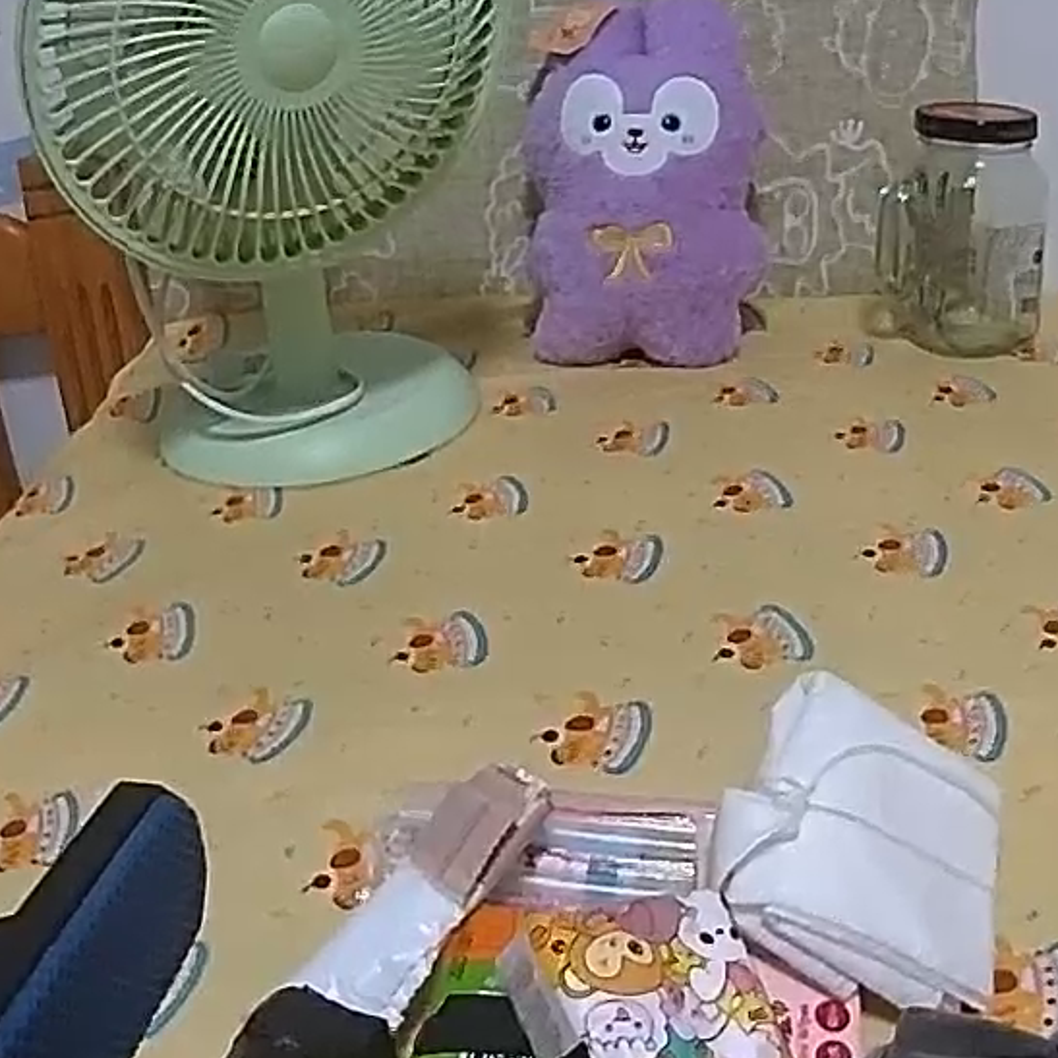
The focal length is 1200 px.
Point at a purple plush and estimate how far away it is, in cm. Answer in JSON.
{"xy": [648, 248], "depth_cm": 64.5}
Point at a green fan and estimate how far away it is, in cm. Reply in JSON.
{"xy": [271, 2], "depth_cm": 42.0}
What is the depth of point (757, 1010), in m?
0.234
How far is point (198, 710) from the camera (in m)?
0.389
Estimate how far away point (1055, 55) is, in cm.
71.9
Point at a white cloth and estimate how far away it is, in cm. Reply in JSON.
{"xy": [863, 842], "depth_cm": 27.4}
